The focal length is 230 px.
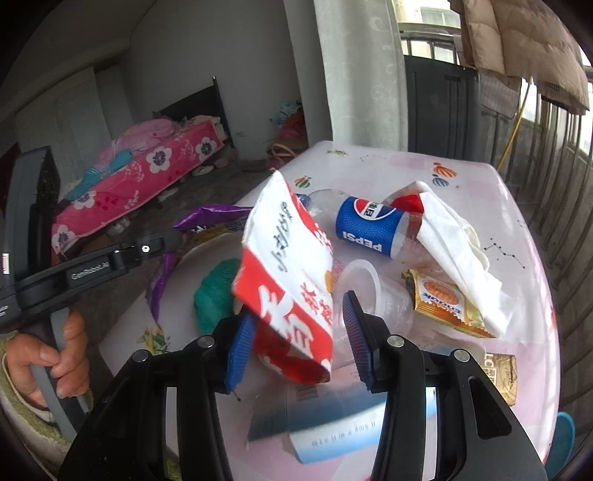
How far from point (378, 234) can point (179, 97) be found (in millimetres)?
3110

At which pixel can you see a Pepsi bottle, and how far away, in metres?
[366, 229], 0.259 metres

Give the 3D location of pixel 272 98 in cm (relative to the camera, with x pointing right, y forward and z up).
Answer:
(-25.3, 164.0, 124.9)

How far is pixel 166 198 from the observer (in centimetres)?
184.5

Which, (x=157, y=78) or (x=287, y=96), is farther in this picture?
(x=157, y=78)

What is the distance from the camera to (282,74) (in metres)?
1.45

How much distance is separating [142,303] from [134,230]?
1.71 meters

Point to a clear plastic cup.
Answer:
(370, 296)

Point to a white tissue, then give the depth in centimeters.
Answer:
[456, 252], 19.1 centimeters

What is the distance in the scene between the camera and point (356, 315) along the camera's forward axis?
9.7cm

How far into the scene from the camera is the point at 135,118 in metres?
2.90

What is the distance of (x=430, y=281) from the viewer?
0.22m

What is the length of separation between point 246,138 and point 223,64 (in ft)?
2.80

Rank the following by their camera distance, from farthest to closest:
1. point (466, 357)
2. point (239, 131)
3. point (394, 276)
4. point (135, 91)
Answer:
point (135, 91) → point (239, 131) → point (394, 276) → point (466, 357)

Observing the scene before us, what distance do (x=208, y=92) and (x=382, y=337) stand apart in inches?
105.17

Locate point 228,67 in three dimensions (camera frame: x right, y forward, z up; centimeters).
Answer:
(-70.4, 160.5, 171.3)

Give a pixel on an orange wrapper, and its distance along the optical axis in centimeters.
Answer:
[441, 300], 20.0 centimeters

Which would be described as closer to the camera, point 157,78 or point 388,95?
point 388,95

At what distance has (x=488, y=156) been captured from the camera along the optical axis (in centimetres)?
102.6

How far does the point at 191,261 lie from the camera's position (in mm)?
332

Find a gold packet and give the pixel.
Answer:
[500, 373]

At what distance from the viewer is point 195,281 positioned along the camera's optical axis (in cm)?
29.8
